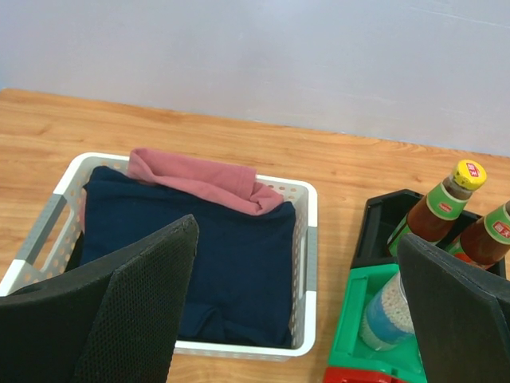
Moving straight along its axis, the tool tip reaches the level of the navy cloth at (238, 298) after 0.072 meters.
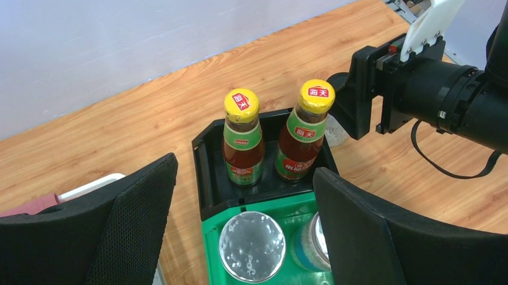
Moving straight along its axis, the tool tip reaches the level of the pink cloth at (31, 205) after 0.049 meters.
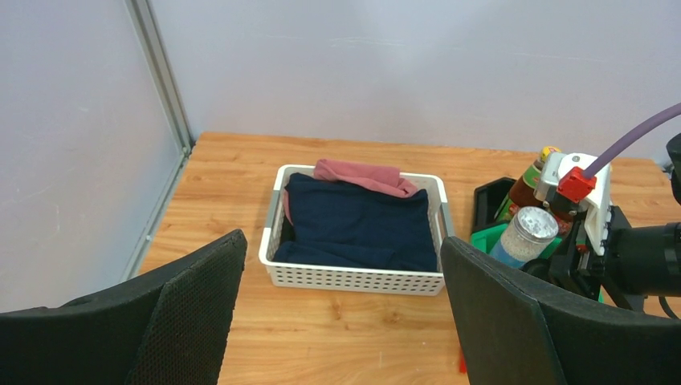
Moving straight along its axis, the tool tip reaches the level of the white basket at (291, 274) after 0.158 meters.
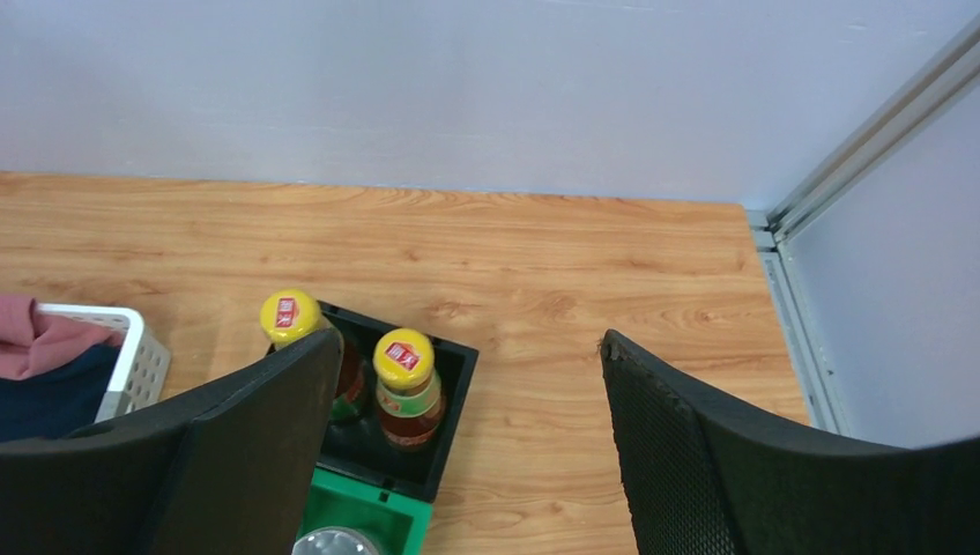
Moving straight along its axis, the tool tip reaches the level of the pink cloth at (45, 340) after 0.120 meters.
